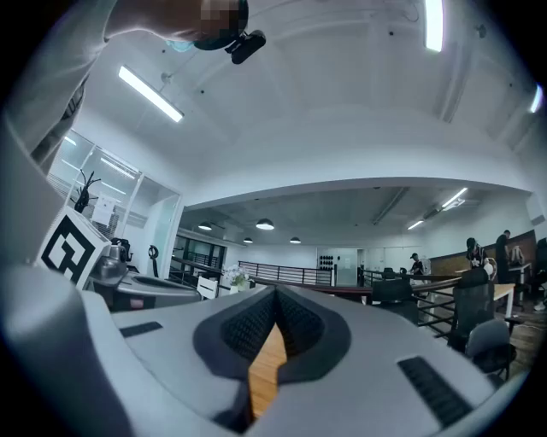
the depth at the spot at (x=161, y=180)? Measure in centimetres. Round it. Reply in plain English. The spot at (x=161, y=180) appears at a camera distance of 210 centimetres.
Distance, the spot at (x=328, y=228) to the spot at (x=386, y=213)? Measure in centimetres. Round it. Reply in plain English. The actual distance between the spot at (x=328, y=228) and the spot at (x=386, y=213) is close to 284 centimetres.
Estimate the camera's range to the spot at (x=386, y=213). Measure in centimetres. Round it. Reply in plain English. From where the picture was taken, the spot at (x=386, y=213) is about 444 centimetres away.
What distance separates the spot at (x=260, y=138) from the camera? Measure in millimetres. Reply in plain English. The spot at (x=260, y=138) lies at roughly 2296 millimetres from the camera.
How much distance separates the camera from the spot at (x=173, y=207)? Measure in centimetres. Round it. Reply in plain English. The camera is separated from the spot at (x=173, y=207) by 243 centimetres.
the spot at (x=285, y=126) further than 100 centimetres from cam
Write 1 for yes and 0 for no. 1
